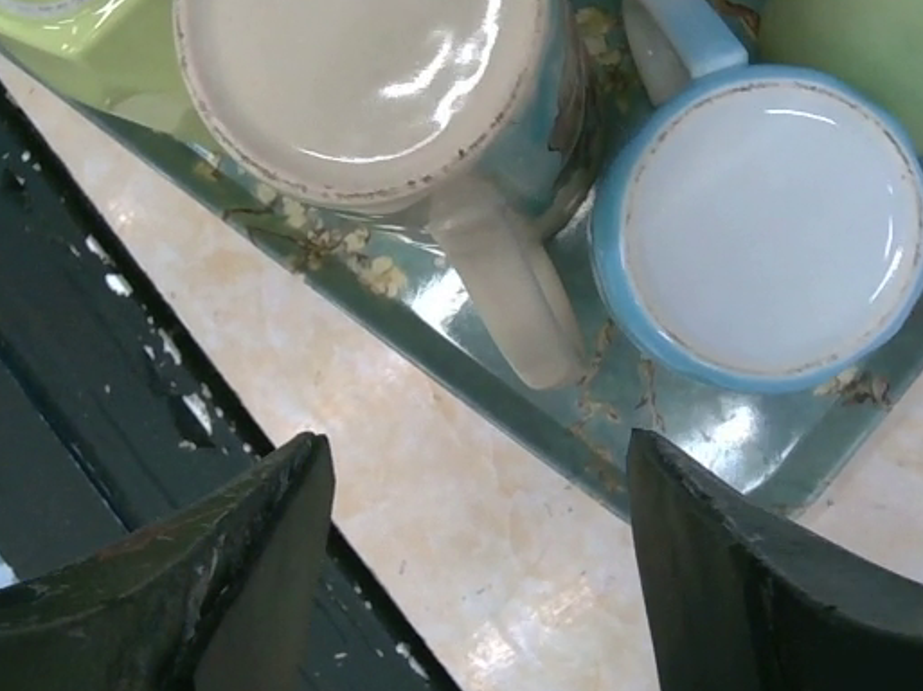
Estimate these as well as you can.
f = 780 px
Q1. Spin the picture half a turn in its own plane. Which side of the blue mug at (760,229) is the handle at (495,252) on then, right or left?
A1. right

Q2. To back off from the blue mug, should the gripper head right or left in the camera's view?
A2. left

